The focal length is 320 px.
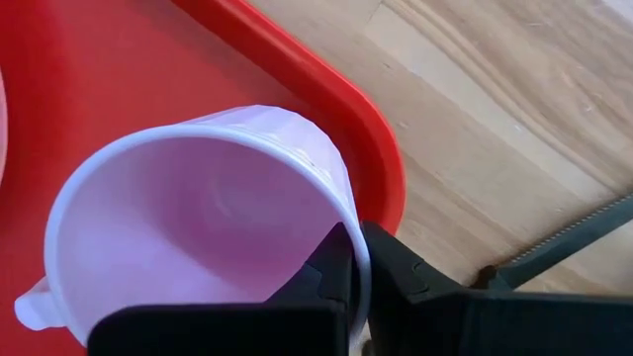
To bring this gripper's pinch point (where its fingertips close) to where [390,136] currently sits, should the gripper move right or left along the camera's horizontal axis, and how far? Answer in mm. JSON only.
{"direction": "right", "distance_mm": 23}

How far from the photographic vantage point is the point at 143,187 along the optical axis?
12.3cm

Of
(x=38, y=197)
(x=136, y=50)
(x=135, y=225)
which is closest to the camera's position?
(x=135, y=225)

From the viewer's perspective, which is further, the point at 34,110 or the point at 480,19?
the point at 34,110

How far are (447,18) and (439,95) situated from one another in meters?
0.037

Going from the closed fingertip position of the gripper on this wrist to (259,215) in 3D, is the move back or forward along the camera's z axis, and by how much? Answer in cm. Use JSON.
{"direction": "forward", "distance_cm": 5.1}

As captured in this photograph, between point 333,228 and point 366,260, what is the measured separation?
0.019 m

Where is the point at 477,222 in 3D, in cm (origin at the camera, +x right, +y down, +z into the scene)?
(8.9, 2.4, 18.2)

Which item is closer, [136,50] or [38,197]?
[136,50]

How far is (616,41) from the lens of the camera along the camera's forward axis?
0.152 m

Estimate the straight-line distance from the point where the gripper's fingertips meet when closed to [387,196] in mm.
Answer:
58

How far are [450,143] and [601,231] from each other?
0.327 ft

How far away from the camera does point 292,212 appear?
6.15 inches

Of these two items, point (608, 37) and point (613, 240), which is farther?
point (613, 240)

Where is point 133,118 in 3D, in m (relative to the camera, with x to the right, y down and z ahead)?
(-0.107, -0.035, 0.180)

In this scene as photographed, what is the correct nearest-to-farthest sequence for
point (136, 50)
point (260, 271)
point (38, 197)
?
point (260, 271), point (136, 50), point (38, 197)

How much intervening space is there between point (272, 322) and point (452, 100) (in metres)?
0.160

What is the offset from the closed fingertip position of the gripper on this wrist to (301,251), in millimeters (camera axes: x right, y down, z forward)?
(-20, 16, 43)

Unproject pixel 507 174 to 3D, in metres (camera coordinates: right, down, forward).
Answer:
(0.101, -0.003, 0.173)

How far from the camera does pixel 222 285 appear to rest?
14.1 cm

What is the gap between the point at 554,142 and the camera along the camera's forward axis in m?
0.167

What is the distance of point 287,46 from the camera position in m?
0.152

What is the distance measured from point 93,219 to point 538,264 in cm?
22.0

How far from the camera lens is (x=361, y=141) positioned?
16.1cm

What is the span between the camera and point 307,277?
6.7 centimetres

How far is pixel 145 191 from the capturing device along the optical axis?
0.408ft

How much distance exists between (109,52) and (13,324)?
0.676ft
